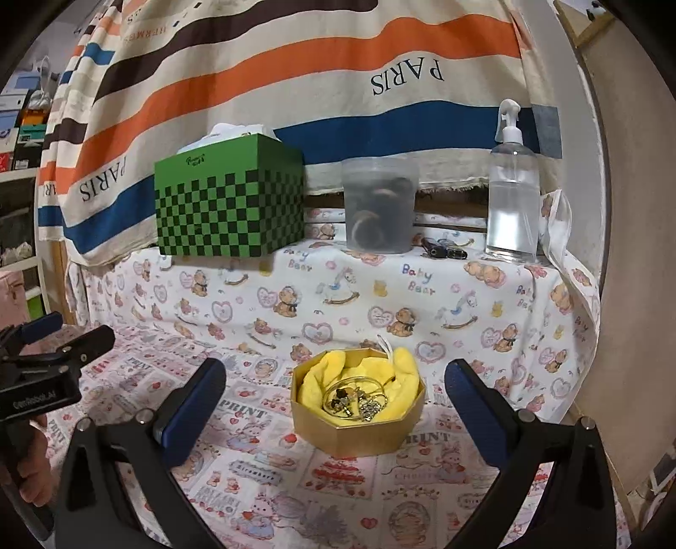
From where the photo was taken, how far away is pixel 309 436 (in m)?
0.19

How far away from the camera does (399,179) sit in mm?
250

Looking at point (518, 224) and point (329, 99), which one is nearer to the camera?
point (518, 224)

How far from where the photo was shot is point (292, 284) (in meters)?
0.29

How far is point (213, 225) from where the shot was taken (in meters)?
0.27

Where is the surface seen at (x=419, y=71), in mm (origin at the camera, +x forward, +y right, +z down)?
(229, 105, -269)

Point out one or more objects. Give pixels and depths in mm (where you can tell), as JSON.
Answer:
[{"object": "green checkered box", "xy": [230, 197], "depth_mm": 249}, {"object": "clear spray bottle", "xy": [513, 194]}, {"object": "gold octagonal jewelry box", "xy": [357, 435], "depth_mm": 171}]

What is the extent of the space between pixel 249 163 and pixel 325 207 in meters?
0.17

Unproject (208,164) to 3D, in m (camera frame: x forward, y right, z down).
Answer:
(0.242, -0.142, -0.135)

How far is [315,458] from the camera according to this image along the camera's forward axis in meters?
0.18

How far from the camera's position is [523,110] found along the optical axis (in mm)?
208

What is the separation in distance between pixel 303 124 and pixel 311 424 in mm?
367

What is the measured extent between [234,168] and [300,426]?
259 millimetres

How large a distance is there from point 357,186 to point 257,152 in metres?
0.11

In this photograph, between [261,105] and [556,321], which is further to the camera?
[261,105]

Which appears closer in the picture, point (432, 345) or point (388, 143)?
point (432, 345)

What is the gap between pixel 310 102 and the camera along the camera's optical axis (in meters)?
0.30

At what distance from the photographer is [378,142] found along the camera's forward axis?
31.8 centimetres
